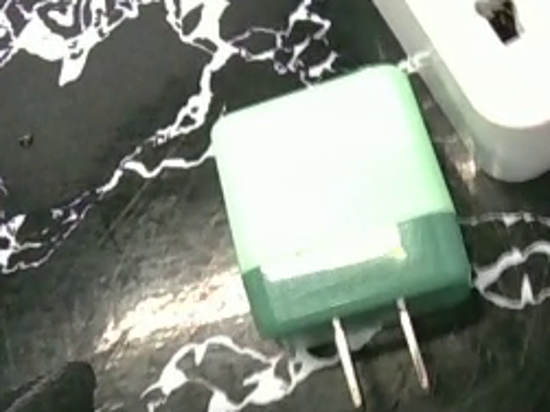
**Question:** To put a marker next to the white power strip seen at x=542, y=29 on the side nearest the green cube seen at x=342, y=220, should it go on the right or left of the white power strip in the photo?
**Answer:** left

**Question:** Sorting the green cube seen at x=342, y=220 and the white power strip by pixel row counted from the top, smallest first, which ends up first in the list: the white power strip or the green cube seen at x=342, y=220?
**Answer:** the white power strip

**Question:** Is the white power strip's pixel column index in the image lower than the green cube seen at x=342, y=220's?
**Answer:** no

